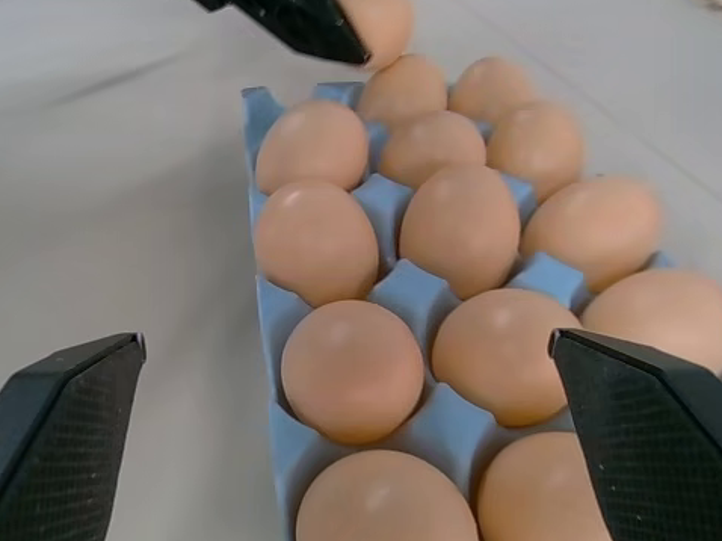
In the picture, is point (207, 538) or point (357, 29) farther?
point (357, 29)

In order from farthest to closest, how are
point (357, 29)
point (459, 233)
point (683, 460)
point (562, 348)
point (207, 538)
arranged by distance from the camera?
point (357, 29), point (459, 233), point (207, 538), point (562, 348), point (683, 460)

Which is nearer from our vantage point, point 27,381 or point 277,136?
point 27,381

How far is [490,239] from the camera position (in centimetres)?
19.5

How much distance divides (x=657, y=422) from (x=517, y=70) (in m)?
0.24

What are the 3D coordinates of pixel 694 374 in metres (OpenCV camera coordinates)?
(0.041, 0.013, 0.076)

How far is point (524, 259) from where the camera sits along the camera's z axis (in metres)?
0.21

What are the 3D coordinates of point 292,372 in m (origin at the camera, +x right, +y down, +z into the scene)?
(-0.019, 0.028, 0.159)

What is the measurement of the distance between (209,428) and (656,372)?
14.2cm

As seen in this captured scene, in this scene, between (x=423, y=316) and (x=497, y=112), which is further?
(x=497, y=112)

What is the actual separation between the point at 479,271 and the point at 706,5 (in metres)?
0.41

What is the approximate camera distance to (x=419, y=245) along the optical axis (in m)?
0.20

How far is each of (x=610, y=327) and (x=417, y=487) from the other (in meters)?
0.08

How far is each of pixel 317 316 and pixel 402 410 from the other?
1.40 inches

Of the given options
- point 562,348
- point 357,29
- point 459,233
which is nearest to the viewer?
point 562,348

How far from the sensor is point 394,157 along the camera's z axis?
0.23 m

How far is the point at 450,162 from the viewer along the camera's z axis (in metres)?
0.22

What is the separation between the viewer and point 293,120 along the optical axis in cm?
22.2

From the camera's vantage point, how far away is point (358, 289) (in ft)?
0.63

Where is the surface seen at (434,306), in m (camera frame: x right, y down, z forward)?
(0.022, 0.011, 0.181)

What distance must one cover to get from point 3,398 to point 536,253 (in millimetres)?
166

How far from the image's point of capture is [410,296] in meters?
0.18

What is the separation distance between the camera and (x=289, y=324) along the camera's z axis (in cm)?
17.7
